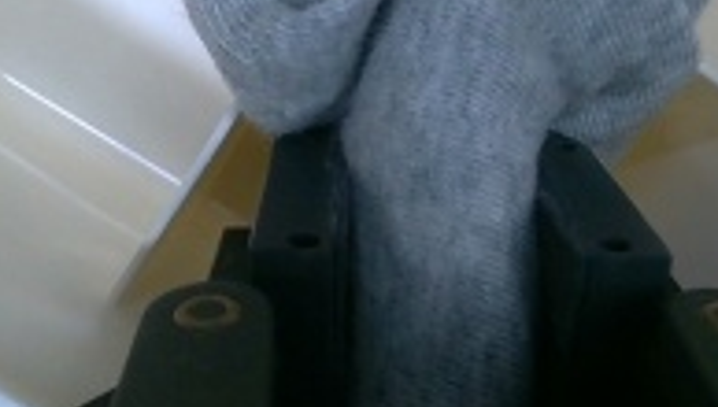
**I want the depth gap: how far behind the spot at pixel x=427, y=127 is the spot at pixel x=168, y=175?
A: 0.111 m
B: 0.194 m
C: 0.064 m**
C

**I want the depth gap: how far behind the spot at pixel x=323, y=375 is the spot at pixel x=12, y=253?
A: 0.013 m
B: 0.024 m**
B

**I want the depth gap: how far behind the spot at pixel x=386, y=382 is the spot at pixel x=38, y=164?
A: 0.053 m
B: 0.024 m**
A

